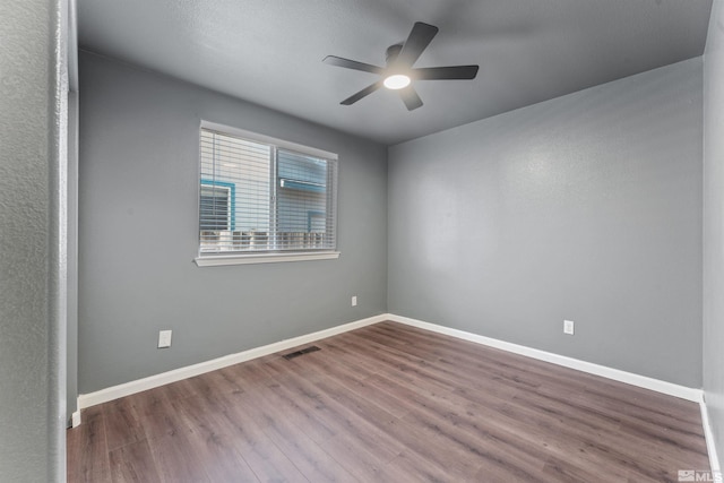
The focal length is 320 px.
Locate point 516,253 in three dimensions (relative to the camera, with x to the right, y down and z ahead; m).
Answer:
(1.53, 0.12, 3.15)

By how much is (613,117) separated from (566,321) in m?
1.75

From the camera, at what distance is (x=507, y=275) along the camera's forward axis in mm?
3217

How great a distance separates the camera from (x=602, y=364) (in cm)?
263

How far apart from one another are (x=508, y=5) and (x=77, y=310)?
10.4ft

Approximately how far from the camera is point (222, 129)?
279 centimetres

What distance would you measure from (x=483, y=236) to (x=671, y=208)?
57.2 inches

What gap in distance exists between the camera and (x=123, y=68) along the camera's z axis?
2297mm

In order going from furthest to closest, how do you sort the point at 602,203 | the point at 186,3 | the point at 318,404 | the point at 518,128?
1. the point at 518,128
2. the point at 602,203
3. the point at 318,404
4. the point at 186,3

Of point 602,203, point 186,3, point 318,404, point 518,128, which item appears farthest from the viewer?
point 518,128

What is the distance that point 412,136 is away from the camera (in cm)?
396

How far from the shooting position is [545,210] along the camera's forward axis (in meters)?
2.96

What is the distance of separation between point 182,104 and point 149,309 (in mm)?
1636

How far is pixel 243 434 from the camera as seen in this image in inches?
73.6

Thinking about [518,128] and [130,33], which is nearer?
[130,33]

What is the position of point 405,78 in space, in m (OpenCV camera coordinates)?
(0.29, -1.07, 2.09)

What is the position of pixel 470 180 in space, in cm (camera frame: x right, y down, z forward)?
(119, -67, 352)

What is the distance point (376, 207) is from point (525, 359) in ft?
7.85

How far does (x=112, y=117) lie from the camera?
2242 millimetres

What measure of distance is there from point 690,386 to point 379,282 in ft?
9.68

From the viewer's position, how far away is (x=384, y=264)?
14.3 feet

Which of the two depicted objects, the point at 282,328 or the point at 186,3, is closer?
the point at 186,3

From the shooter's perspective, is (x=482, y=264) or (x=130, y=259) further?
(x=482, y=264)
